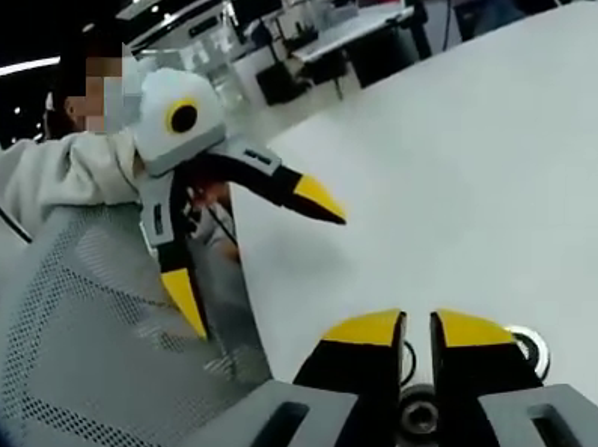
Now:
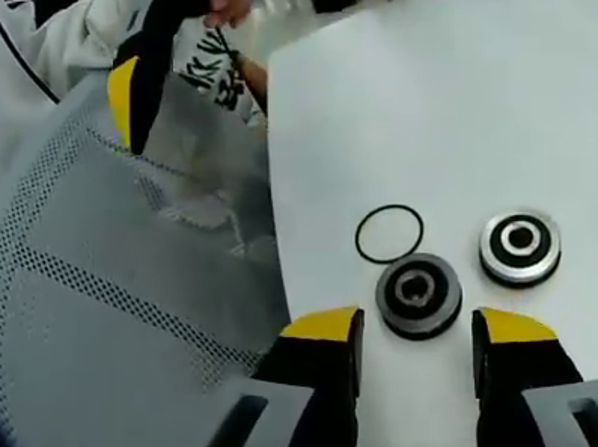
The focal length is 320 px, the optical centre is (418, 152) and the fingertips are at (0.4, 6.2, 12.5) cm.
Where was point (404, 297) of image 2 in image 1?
[412, 426]
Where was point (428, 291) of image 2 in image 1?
[433, 419]
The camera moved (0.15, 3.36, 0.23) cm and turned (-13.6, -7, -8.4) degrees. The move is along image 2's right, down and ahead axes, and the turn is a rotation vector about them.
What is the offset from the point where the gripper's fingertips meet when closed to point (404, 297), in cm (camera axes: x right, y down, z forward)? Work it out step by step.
Same point in image 1: (412, 426)
Lens distortion: too large to triangulate
Depth ≈ 14.1 cm
Right of the camera ≈ -0.7 cm
Down from the camera ≈ 6.9 cm
From the fingertips = (right, down, depth) - fingertips = (-0.7, 6.9, 14.1) - (0.4, 6.2, 12.5) = (-1.1, 0.7, 1.6) cm
Would the fingertips close on that exact spot? no
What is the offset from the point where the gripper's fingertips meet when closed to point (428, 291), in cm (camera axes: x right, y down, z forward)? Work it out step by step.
Same point in image 1: (433, 419)
Lens distortion: too large to triangulate
Depth ≈ 14.0 cm
Right of the camera ≈ 0.5 cm
Down from the camera ≈ 6.5 cm
From the fingertips = (right, down, depth) - fingertips = (0.5, 6.5, 14.0) - (0.4, 6.2, 12.5) = (0.1, 0.3, 1.5) cm
Would the fingertips close on that exact spot? maybe
